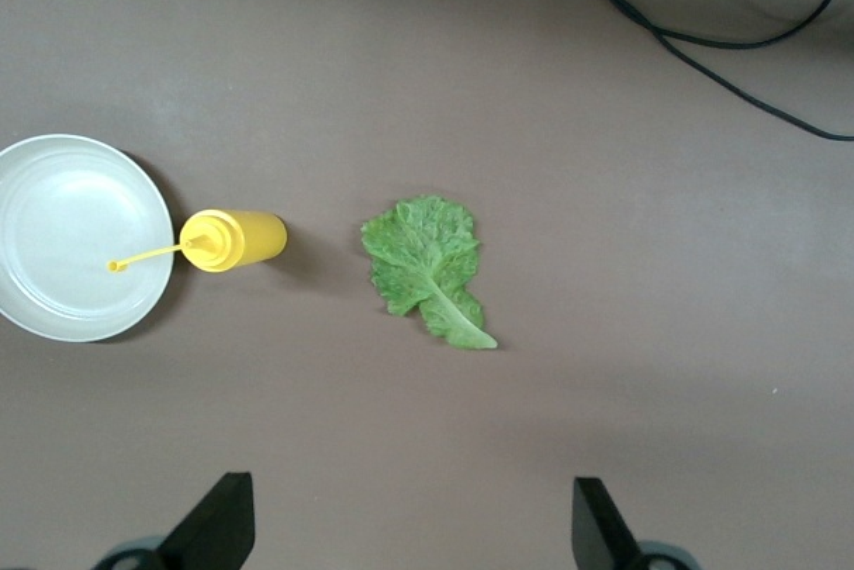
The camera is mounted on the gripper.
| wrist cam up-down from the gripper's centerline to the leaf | 6cm up |
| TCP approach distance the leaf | 39cm |
